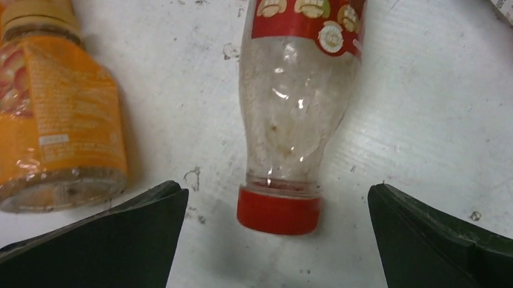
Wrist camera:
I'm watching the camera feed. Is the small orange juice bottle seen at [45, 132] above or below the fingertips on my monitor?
above
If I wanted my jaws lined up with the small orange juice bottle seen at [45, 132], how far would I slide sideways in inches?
left 4.2
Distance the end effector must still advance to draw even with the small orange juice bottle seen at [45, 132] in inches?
0.8
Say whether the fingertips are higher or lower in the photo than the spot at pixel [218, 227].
higher
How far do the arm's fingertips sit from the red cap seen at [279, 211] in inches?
0.5
